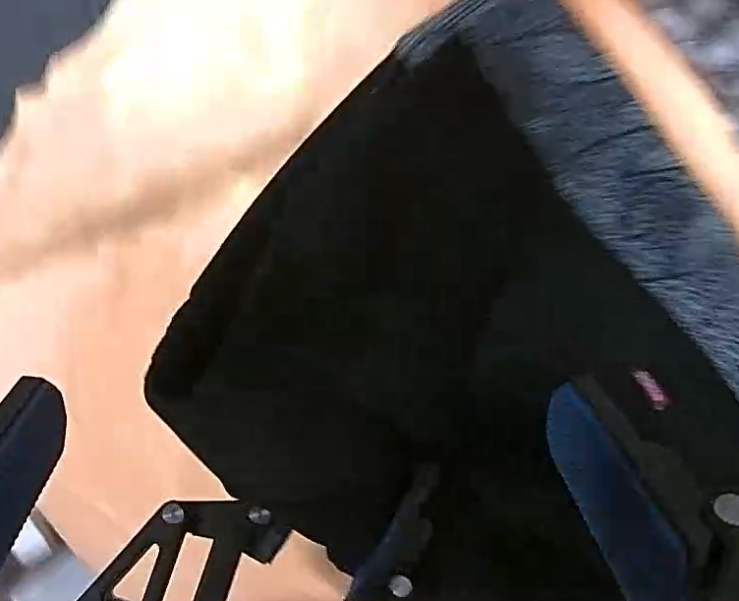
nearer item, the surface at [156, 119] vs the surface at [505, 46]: the surface at [505, 46]
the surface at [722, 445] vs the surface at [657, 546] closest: the surface at [657, 546]
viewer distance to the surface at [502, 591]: 21.8 centimetres
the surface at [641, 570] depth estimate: 7.7 centimetres
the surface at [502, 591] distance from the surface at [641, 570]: 16.1 centimetres
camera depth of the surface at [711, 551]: 6.7 centimetres
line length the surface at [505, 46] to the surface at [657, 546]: 15.8 centimetres
